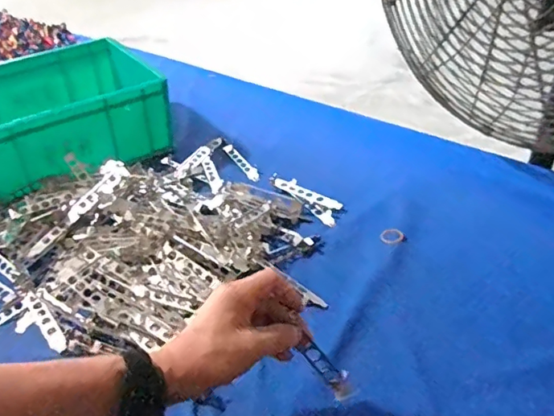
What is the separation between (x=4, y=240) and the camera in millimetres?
695

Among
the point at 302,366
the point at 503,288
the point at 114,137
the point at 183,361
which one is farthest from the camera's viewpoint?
the point at 114,137

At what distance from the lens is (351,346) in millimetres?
589

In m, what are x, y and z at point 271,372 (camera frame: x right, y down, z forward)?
(-0.007, 0.182, 0.551)

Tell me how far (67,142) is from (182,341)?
57.0 centimetres

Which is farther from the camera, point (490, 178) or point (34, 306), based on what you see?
point (490, 178)

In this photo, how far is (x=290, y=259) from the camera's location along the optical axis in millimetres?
693

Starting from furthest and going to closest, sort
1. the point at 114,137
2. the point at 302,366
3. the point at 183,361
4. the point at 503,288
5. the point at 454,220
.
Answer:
the point at 114,137, the point at 454,220, the point at 503,288, the point at 302,366, the point at 183,361

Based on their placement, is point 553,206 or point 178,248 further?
point 553,206

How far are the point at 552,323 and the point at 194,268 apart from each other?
0.421 meters

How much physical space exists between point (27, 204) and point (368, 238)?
51.5 cm

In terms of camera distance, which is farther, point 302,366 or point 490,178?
point 490,178

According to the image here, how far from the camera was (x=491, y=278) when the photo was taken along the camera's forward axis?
67.2 cm

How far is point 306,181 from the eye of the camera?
0.883 metres

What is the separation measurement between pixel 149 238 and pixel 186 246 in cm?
5.6

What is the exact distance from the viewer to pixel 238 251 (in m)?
0.683

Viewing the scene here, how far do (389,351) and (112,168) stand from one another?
489mm

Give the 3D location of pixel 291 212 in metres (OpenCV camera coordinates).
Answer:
(0.020, 0.008, 0.780)

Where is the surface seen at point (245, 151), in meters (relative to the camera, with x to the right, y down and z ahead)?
(-0.062, -0.107, 0.956)

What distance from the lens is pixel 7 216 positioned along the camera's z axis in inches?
28.93

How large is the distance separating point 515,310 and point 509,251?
11.4 centimetres

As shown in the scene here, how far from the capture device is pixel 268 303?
447 mm

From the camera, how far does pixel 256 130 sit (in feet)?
3.412
